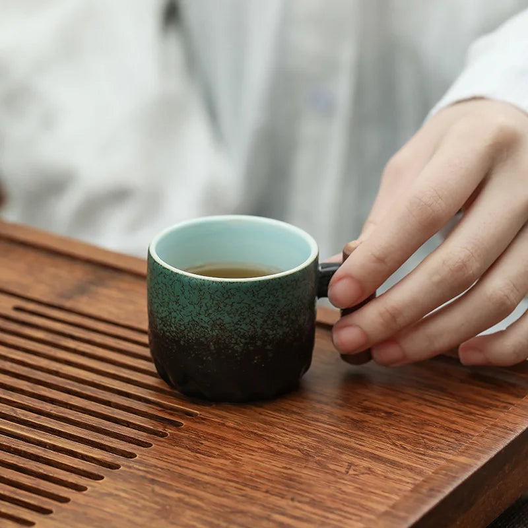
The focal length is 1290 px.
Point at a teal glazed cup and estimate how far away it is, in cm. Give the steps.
Pixel: (233, 309)
Opposite edges: (209, 398), (258, 216)
Size in pixels = sqrt((258 - 209)^2 + (398 - 216)^2) = 188 px
Real size: about 7.0 cm
Depth = focal length * real size / size in pixels = 1290 * 7.0 / 188 = 48.0 cm
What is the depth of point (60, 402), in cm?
48.7
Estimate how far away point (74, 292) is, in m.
0.58
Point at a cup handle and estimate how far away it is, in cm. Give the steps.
Pixel: (323, 292)
Opposite edges: (342, 249), (358, 364)
Size in pixels = sqrt((358 - 342)^2 + (364 - 249)^2) = 116 px
Real size: about 4.5 cm
Depth = focal length * real size / size in pixels = 1290 * 4.5 / 116 = 50.0 cm
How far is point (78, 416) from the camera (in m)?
0.48
